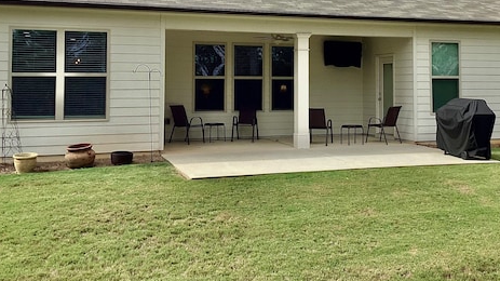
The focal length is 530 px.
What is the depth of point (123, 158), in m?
8.336
